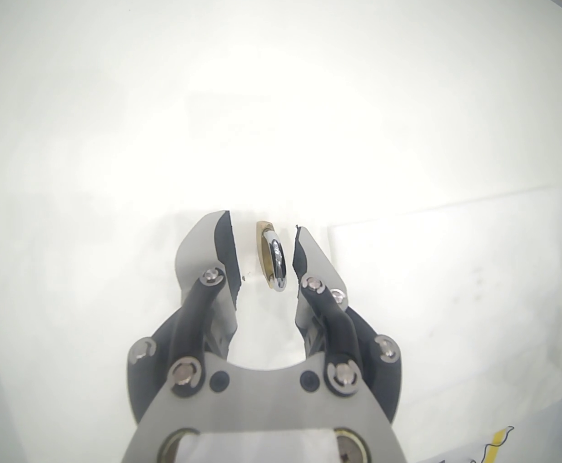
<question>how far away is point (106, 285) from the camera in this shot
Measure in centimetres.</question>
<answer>15.2 centimetres</answer>
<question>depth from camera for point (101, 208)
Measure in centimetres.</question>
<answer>14.9 centimetres</answer>
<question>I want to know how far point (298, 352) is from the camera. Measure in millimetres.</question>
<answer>190 millimetres</answer>
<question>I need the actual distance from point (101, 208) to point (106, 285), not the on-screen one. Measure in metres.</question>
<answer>0.058 metres</answer>
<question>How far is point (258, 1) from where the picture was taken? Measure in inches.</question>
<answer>6.4 inches</answer>
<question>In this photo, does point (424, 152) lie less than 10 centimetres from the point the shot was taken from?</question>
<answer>no</answer>
